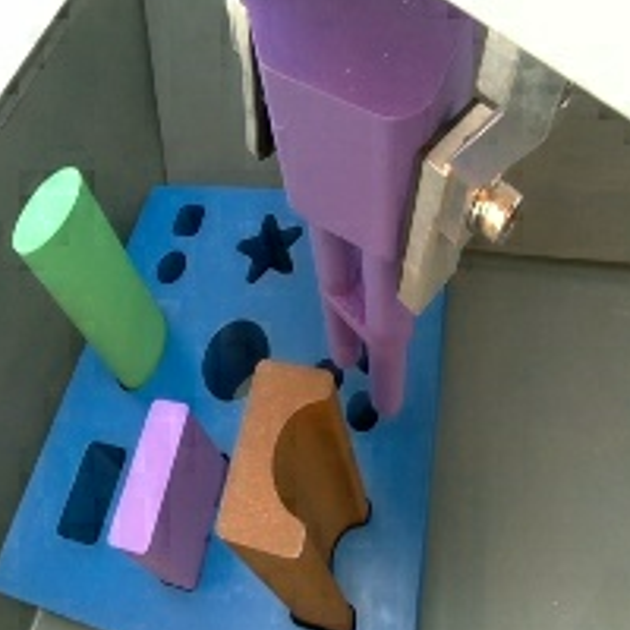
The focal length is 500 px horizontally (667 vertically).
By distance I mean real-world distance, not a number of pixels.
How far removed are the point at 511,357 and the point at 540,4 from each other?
0.274 m

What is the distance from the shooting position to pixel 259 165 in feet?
1.290

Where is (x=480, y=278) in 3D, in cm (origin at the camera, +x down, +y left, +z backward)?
(-1.9, -11.7, -35.0)

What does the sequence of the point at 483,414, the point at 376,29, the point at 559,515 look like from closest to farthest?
1. the point at 376,29
2. the point at 559,515
3. the point at 483,414

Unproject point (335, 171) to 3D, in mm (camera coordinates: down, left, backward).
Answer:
(-29, -6, -133)

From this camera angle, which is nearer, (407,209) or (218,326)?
(407,209)

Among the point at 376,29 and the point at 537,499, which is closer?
the point at 376,29

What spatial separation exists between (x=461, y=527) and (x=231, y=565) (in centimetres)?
13.0

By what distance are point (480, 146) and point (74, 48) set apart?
1.095 feet

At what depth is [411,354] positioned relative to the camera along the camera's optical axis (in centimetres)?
28.0

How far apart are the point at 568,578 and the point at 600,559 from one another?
19mm

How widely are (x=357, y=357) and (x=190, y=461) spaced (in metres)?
0.089

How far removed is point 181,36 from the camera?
0.391 meters

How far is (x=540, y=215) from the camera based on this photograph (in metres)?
0.334

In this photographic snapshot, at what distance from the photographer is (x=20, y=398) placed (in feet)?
1.031

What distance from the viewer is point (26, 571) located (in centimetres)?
27.1

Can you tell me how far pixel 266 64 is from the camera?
12.3cm

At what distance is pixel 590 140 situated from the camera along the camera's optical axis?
0.315m

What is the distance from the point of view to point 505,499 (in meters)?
0.285

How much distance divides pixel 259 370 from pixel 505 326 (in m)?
0.214

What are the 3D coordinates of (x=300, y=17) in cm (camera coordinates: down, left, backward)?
(-5.8, 0.4, -12.6)

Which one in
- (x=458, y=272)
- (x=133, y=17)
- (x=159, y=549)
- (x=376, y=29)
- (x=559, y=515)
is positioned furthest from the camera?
(x=133, y=17)

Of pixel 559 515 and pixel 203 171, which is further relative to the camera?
pixel 203 171
